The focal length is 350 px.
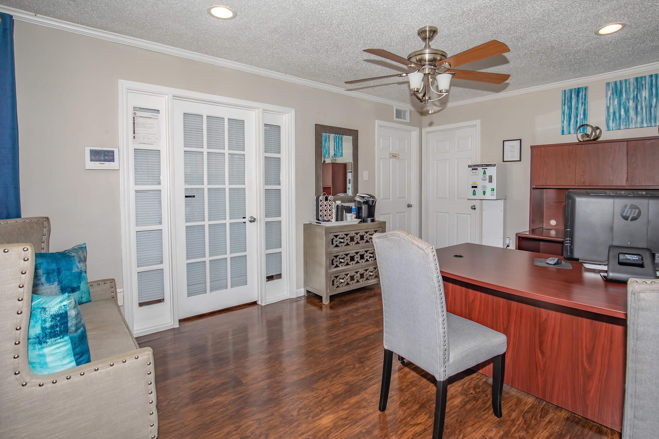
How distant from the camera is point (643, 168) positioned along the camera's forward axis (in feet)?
10.8

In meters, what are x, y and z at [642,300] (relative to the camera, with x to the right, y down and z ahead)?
(0.95, 0.25, 1.06)

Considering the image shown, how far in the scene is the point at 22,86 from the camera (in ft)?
8.00

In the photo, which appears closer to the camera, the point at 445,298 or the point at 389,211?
the point at 445,298

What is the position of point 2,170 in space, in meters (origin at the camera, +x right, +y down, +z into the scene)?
(-2.17, -0.32, 2.32)

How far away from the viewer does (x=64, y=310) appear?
125cm

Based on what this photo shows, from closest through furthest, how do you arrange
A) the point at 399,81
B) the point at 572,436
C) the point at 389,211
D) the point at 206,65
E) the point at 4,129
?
the point at 572,436
the point at 4,129
the point at 206,65
the point at 399,81
the point at 389,211

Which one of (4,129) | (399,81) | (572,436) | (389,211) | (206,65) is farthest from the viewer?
(389,211)

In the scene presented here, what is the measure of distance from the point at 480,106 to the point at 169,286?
440 cm

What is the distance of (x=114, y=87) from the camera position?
2799 millimetres

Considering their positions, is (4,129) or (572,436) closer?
(572,436)

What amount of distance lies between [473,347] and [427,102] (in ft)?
5.38

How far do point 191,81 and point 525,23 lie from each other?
9.11ft

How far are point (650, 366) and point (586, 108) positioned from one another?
379 centimetres

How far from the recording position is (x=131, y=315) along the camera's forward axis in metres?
2.96

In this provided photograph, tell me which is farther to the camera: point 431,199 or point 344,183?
point 431,199

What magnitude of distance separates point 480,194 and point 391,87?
175 centimetres

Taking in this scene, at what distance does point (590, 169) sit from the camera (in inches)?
141

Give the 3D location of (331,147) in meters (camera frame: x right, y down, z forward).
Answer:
(0.02, -0.87, 4.22)

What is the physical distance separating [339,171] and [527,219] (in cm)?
243

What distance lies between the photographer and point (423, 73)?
233 centimetres

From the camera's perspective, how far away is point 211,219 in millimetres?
3449

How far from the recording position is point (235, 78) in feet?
11.3
